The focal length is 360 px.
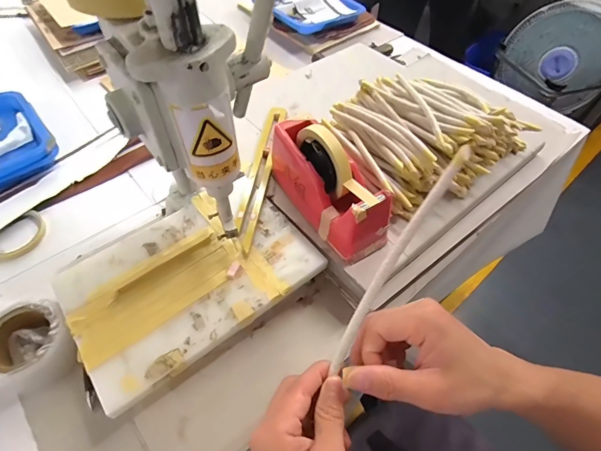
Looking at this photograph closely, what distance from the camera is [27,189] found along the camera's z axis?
0.59 meters

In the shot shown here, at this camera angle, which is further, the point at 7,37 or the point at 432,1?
the point at 432,1

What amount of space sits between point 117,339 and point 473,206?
51.6 cm

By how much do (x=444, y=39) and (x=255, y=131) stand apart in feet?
4.64

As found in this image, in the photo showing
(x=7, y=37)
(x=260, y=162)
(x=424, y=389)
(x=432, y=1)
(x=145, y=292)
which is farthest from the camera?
(x=432, y=1)

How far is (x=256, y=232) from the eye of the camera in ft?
1.63

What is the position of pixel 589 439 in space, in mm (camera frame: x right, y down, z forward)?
(251, 186, 312)

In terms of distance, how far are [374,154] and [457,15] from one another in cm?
138.4

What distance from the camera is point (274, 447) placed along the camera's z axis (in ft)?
0.82

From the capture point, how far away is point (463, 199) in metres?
0.54

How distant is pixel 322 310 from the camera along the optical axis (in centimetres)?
50.4

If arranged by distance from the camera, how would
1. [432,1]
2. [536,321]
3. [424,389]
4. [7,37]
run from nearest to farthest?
[424,389] < [7,37] < [432,1] < [536,321]

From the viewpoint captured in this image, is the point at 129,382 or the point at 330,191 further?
the point at 330,191

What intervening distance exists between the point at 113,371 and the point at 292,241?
256 millimetres

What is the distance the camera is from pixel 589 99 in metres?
1.37

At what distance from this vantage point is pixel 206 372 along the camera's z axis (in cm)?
44.8

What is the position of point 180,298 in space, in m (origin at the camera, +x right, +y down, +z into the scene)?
(-0.147, 0.090, 0.441)

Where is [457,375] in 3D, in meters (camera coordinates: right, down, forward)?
(0.115, 0.109, 0.261)

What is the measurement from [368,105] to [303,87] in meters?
0.20

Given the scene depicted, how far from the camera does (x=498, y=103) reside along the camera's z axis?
0.72 meters

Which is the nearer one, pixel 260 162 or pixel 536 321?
pixel 260 162

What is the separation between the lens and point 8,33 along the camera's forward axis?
0.87m

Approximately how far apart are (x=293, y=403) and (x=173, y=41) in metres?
0.28
